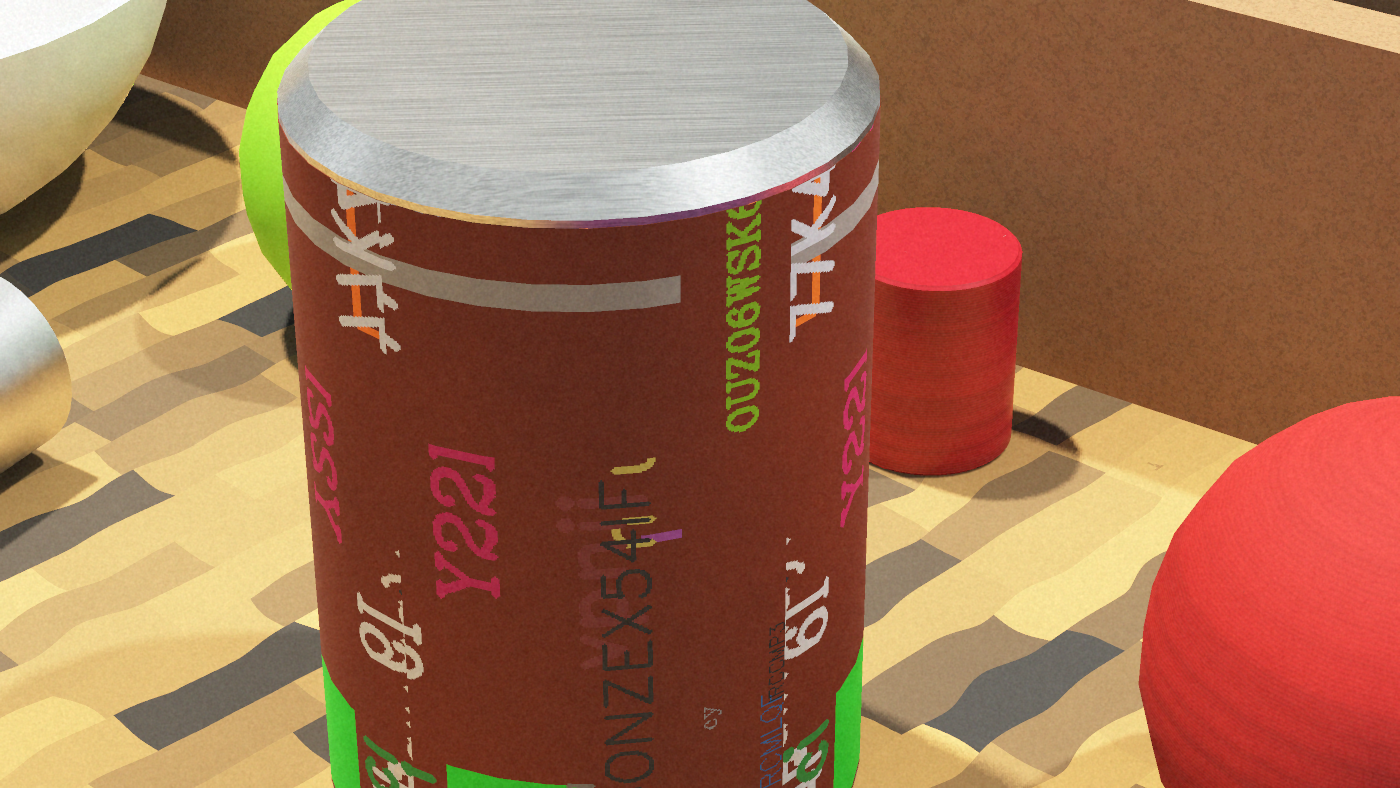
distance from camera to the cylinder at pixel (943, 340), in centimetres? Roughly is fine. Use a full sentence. The distance from the camera to the cylinder at pixel (943, 340) is 47 centimeters.
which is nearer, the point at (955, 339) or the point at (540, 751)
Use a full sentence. Between the point at (955, 339) and the point at (540, 751), the lens is nearest to the point at (540, 751).
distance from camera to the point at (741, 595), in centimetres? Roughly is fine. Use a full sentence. The point at (741, 595) is at a depth of 36 centimeters.
